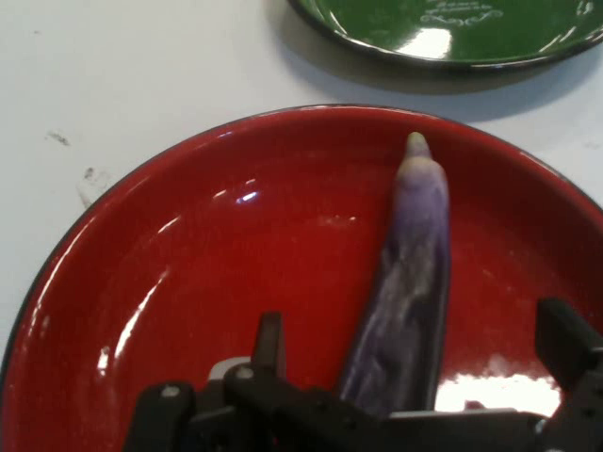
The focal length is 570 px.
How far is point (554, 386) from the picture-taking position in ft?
0.740

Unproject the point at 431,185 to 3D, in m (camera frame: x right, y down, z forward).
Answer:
(0.056, -0.017, 0.246)

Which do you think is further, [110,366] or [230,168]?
[230,168]

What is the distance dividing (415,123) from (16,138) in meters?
0.217

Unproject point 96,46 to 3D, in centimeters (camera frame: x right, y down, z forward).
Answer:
(-13.1, -11.4, 36.6)

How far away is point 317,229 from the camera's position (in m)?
0.273

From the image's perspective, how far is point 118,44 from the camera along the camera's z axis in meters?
0.367

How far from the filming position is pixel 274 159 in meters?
0.278

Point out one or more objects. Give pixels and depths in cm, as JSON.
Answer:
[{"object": "eggplant", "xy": [408, 282], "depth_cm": 22.1}]

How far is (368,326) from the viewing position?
8.32 inches

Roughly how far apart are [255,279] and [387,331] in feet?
0.239

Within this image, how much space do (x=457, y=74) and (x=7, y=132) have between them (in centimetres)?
26.0

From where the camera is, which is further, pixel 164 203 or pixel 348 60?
pixel 348 60

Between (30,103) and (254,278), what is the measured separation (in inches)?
7.26

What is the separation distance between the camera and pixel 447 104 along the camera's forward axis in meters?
0.326

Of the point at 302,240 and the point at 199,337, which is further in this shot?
the point at 302,240

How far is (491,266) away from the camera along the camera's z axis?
10.18 inches

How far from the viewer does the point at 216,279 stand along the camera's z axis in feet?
0.845
